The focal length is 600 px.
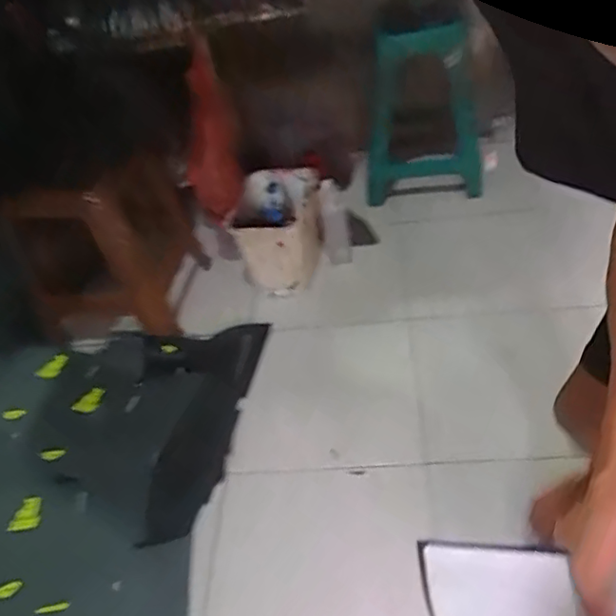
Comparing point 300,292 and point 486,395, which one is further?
point 300,292

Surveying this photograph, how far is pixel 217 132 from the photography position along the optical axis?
147.9cm

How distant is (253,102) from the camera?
5.323 ft

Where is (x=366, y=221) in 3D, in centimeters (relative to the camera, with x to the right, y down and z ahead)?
(15.6, -23.2, 159.0)

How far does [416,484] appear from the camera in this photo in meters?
1.095

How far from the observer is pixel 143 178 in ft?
4.743

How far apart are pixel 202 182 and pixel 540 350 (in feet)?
2.833

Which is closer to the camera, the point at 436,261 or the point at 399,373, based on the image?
the point at 399,373

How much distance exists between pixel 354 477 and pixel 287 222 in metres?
0.624

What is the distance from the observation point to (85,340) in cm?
134.1

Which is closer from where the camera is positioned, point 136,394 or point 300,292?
point 136,394

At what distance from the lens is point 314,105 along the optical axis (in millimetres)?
1757

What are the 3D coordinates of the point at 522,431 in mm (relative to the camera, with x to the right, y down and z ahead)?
(409, 235, 1138)

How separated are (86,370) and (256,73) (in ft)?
2.979

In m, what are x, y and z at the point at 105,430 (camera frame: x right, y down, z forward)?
(-0.421, 0.255, 1.244)

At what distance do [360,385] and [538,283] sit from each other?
0.462 m

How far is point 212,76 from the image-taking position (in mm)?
1456

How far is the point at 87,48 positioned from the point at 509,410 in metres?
1.141

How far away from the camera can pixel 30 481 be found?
1.207 meters

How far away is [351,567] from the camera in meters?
1.009

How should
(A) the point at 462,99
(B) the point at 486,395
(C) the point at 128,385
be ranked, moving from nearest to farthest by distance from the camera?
(B) the point at 486,395, (C) the point at 128,385, (A) the point at 462,99

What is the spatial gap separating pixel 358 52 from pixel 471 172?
52.8cm

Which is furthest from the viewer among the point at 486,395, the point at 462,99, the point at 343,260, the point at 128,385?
the point at 462,99
